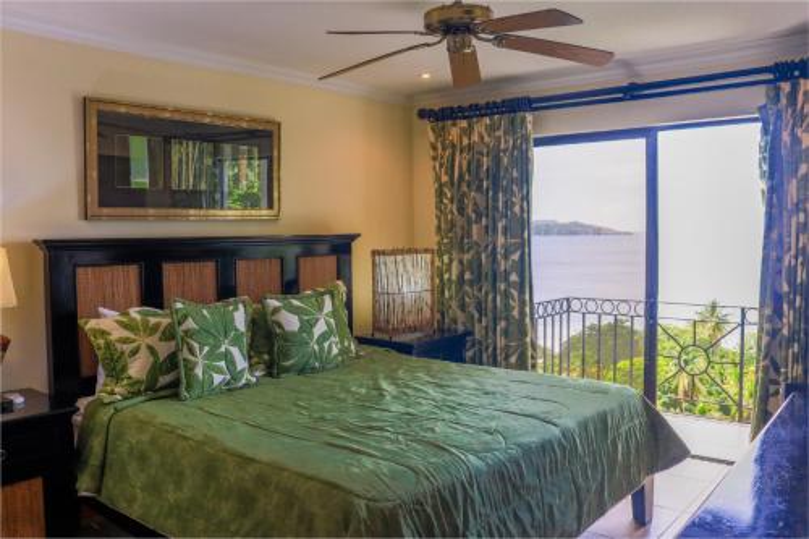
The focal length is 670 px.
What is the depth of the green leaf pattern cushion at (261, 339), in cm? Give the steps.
Edges: (260, 302), (260, 376)
Physical size ≈ 40.3 cm
Apparent size = 376 − 302 = 74 px
Depth = focal length × physical size / apparent size = 670 × 40.3 / 74 = 364.9 cm
